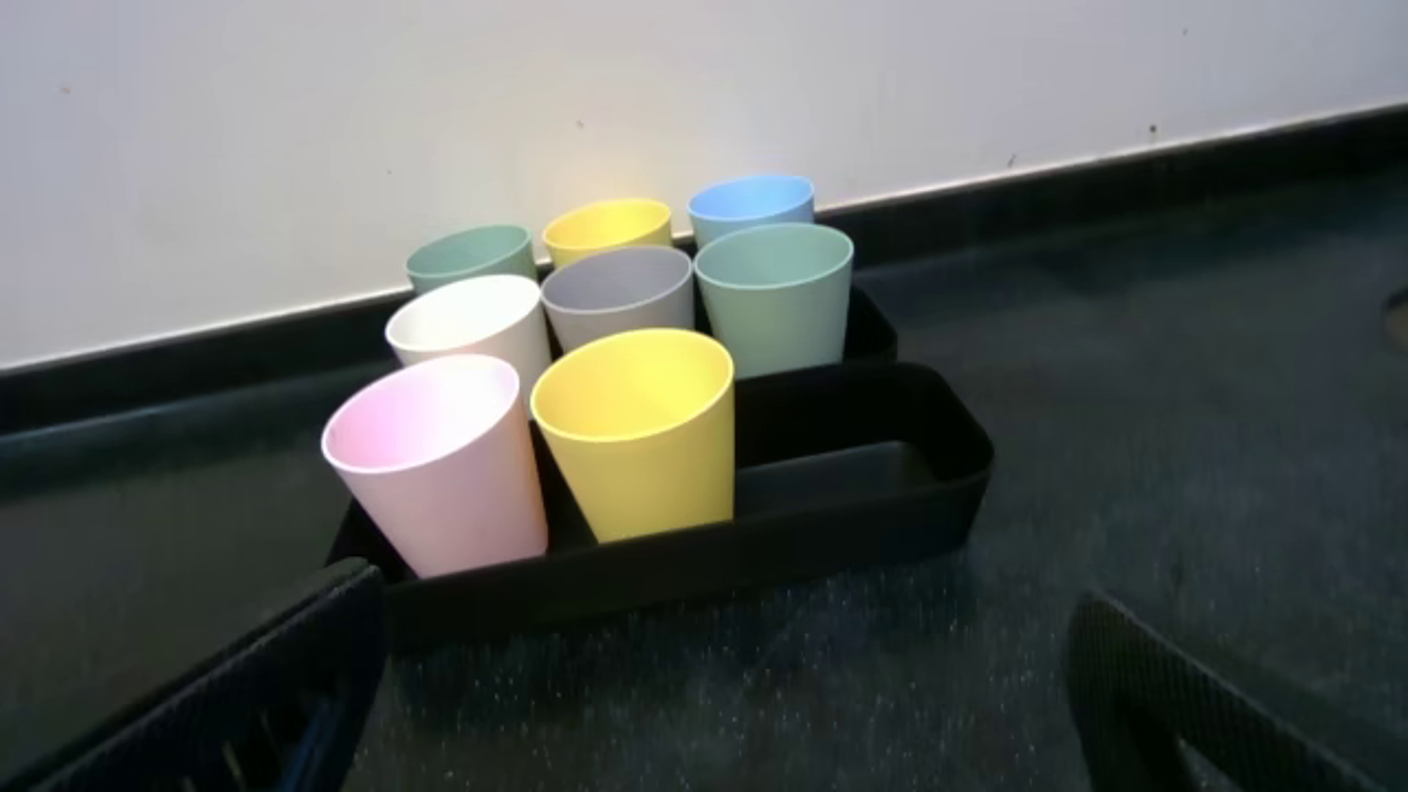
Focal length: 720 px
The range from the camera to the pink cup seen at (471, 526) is 10.3 inches.
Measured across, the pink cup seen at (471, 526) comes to 2.5 inches.
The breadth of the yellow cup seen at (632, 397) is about 2.5 inches.
